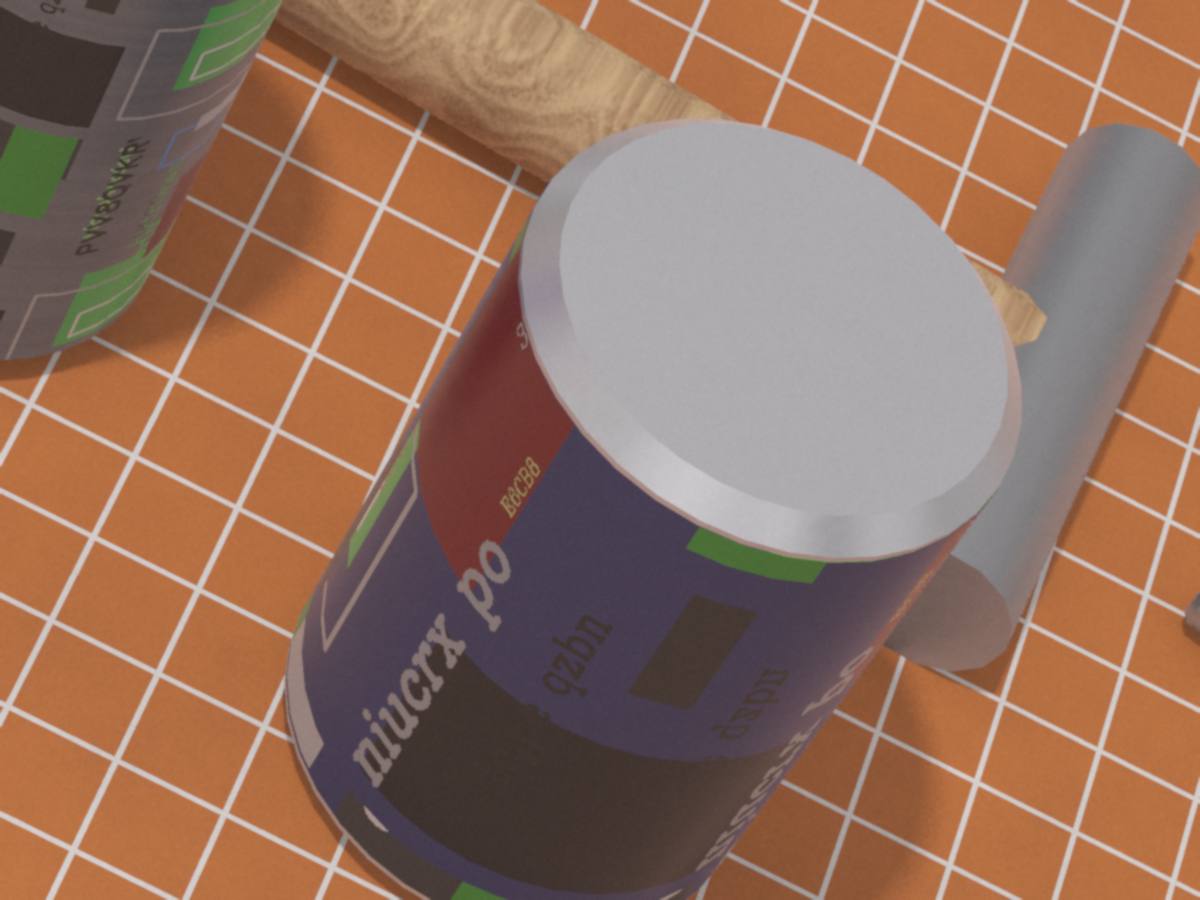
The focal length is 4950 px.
* **the point at [279, 560] depth:** 75.8 cm
* **measured depth of the point at [579, 234]:** 66.7 cm
* **the can located at [650, 519] ↔ the point at [579, 234] distance:** 4.1 cm
* **point-to-point distance the point at [759, 607]–the point at [1167, 232]:** 19.7 cm
* **3D distance between the point at [250, 120] and the point at [405, 417]:** 6.1 cm
* **measured depth of the can located at [650, 519]:** 65.4 cm
* **the point at [613, 502] camera distance:** 65.6 cm
